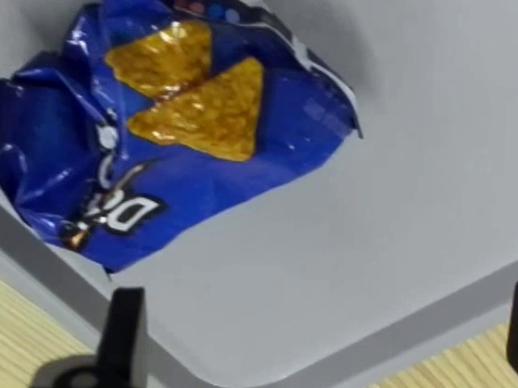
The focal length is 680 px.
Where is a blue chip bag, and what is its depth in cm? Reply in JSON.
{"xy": [184, 109], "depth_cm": 22.1}
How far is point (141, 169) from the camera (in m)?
0.243
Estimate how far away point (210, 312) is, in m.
0.356
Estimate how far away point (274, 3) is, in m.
0.261
